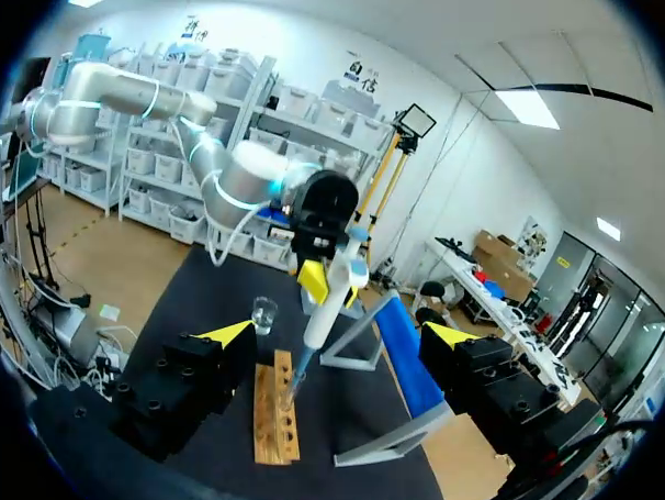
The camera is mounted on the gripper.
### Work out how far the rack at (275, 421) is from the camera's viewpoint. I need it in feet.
I'd estimate 1.0 feet.

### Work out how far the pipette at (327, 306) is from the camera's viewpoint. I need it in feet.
0.8 feet or so.

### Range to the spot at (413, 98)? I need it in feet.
Close to 6.7 feet.

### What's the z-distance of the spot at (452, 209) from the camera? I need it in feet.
Close to 9.0 feet.

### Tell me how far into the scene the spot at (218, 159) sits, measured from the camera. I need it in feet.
1.4 feet, roughly.

